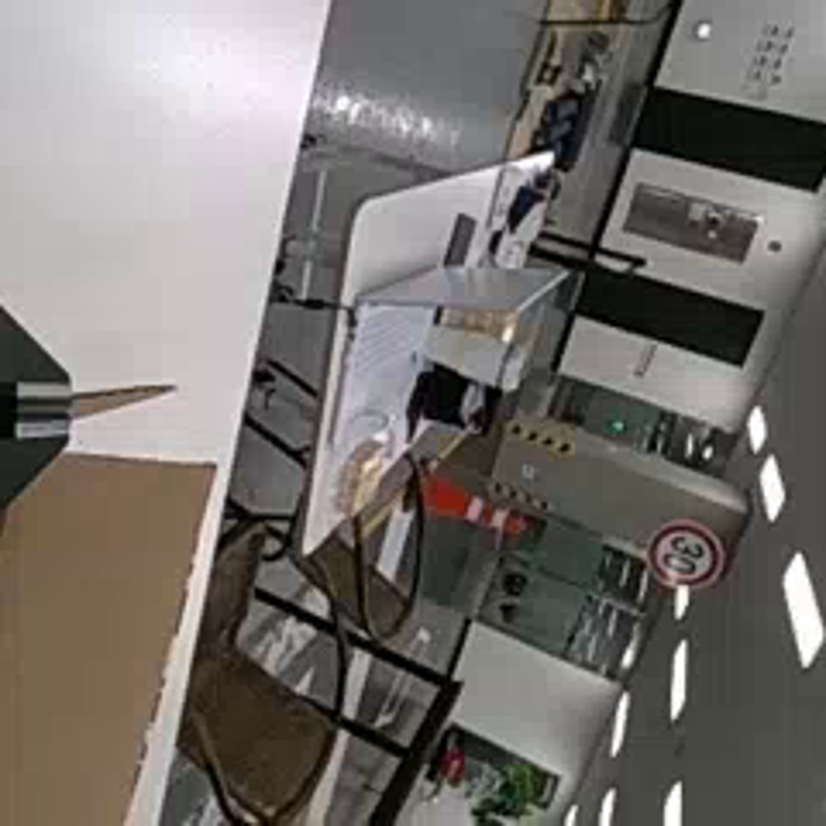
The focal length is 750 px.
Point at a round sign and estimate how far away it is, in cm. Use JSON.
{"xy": [690, 559], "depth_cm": 473.5}
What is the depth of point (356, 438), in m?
1.237
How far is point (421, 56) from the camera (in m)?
3.049
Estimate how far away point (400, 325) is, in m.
1.274
